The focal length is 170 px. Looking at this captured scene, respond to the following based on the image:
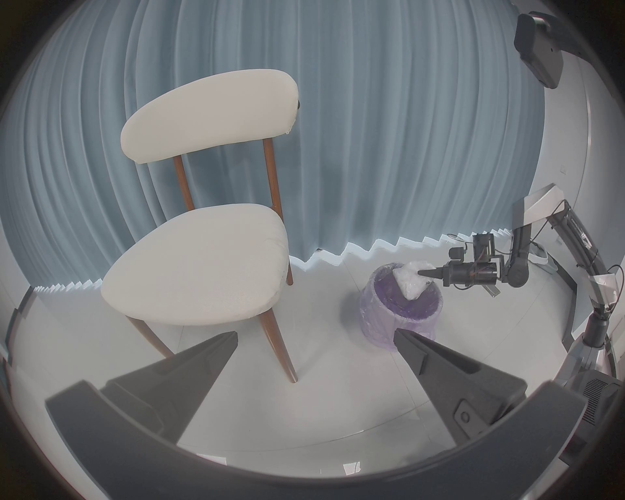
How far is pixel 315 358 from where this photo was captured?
0.523 meters

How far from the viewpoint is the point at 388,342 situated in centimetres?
42.3

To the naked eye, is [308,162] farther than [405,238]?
No

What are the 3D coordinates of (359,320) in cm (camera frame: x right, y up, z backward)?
(14.6, -22.0, -49.5)

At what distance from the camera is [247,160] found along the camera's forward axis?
21.36 inches

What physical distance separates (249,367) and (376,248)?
926mm

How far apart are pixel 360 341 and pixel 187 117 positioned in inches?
34.99

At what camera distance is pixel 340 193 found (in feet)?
2.305

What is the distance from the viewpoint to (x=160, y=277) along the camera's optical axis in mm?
220

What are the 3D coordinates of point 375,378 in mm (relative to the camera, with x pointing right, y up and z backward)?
(207, -424, -455)

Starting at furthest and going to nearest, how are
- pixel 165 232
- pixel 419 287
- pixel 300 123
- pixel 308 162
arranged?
pixel 308 162 → pixel 300 123 → pixel 419 287 → pixel 165 232

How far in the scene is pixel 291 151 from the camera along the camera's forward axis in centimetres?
57.1

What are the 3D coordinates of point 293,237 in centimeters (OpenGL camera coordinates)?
(-9.9, 6.8, -83.1)

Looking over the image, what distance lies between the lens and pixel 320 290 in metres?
0.774

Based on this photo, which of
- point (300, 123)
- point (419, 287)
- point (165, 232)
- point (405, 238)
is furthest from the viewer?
point (405, 238)

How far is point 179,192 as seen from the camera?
551 mm

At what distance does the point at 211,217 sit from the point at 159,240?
0.143 metres

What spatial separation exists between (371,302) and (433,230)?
0.932 meters

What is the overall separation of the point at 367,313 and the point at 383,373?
250mm

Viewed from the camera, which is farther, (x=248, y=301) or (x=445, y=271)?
(x=445, y=271)

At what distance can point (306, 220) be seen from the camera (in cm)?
75.5

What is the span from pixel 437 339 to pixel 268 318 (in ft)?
2.262
